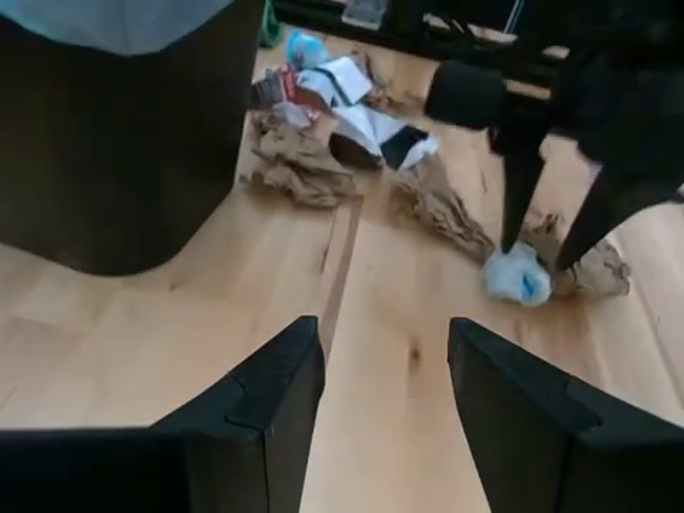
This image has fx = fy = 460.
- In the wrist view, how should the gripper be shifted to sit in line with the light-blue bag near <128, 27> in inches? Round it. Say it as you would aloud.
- Three inches to the left / three inches up
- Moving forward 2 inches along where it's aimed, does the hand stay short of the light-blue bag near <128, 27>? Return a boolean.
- True
